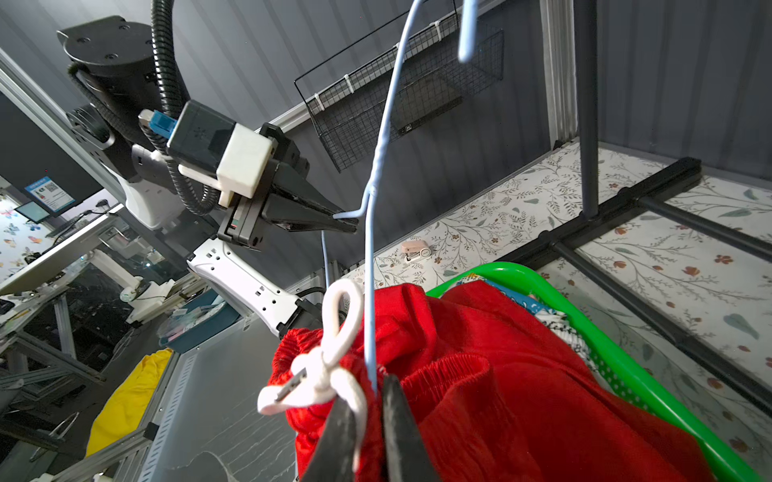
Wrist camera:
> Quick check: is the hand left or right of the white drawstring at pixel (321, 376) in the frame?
Right
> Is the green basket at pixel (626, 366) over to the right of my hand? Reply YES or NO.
YES
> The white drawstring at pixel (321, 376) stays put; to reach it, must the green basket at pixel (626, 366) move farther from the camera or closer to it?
Closer
